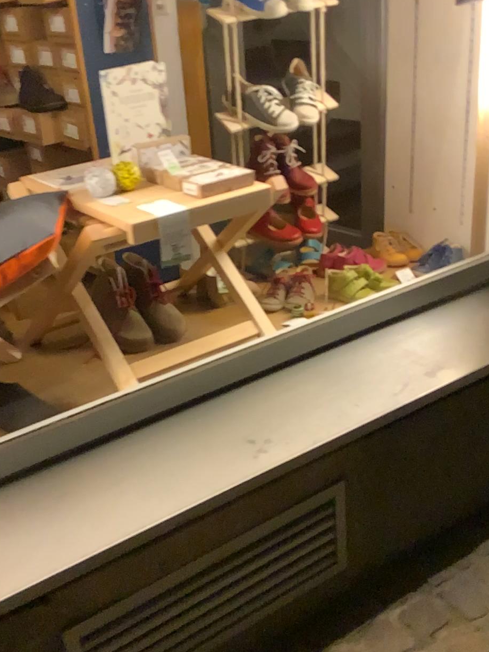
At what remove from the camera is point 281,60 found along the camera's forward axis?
9.52ft

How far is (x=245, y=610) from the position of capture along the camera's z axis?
64.9 inches

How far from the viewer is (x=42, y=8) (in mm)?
3158

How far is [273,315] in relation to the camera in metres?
2.12

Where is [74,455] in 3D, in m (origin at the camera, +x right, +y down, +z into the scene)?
(-0.33, 0.25, 1.61)

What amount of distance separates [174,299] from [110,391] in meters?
0.57

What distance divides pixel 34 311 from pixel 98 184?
16.7 inches

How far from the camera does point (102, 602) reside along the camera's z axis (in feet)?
4.63

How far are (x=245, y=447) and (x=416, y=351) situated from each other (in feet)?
1.75

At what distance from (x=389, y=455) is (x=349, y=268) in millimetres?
729

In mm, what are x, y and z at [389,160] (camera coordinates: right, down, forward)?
(422, -483, 2487)

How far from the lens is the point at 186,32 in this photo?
3.15 meters

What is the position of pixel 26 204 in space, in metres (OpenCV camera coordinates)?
(-0.43, -0.24, 1.65)

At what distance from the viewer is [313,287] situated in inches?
89.2

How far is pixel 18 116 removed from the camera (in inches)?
136

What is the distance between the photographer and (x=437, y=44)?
2.28m
